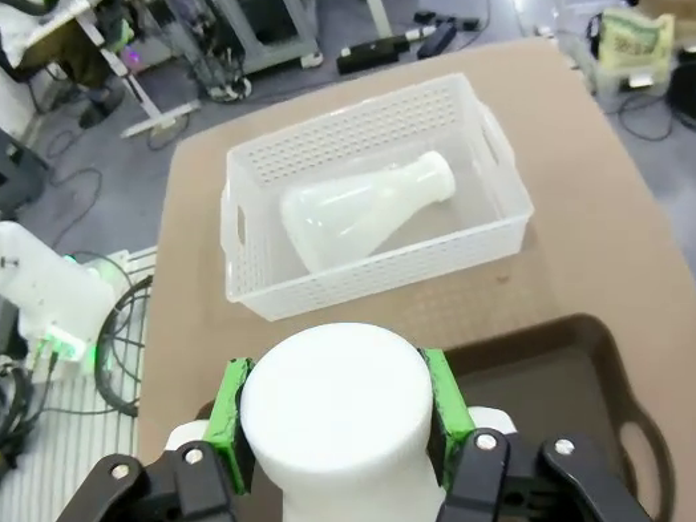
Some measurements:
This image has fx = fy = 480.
Query: 29 centimeters: is the surface at (x=405, y=150) farther than that from the camera? Answer yes or no.
Result: yes
Query: Range to the surface at (x=397, y=187), in centimetres? No need to be exact. Leave out the unit.
Result: 46
Query: What is the distance between the camera and the surface at (x=682, y=13), in centimetres? No need to be exact. Leave out the unit.
Result: 138
Query: At what distance from the camera does the surface at (x=68, y=162) appear, in centimetres? No need to be exact. Leave out the unit.
Result: 261
Query: Who's farther from the camera here, the surface at (x=574, y=85) or the surface at (x=218, y=85)?
Result: surface at (x=218, y=85)
Query: I want to know how far the surface at (x=388, y=359) is from the camera. Use centimetres. No need to be exact. Leave out the unit.
Result: 13
